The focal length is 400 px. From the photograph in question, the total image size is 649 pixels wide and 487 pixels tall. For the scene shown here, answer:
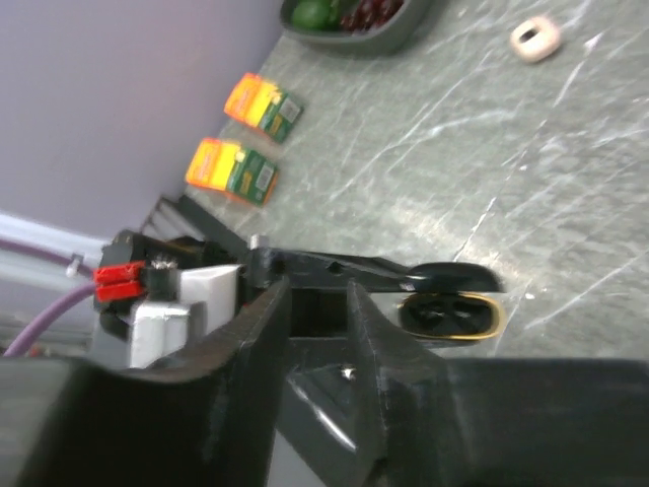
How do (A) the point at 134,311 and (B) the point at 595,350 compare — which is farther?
(B) the point at 595,350

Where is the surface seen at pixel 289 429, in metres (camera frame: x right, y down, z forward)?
(-0.052, 0.228, 0.481)

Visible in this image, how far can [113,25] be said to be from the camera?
580mm

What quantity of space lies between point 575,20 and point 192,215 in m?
0.63

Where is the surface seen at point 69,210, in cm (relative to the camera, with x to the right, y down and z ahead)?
(-43.4, -5.1, 65.3)

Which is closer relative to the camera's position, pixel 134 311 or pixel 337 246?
pixel 134 311

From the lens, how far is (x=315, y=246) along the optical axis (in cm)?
54.9

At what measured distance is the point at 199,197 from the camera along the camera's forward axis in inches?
28.12

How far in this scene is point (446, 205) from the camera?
0.47 meters

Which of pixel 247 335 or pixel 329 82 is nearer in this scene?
pixel 247 335

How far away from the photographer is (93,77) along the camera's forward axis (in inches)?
23.32

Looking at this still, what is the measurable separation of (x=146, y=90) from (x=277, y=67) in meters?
0.23

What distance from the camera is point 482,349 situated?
0.40 metres

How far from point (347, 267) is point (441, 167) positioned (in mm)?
312

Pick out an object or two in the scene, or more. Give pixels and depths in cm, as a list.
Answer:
- open case (453, 310): 20.9 cm

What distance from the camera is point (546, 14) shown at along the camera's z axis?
48.0cm

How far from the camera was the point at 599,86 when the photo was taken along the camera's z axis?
423mm

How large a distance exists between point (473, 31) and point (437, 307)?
0.46 meters
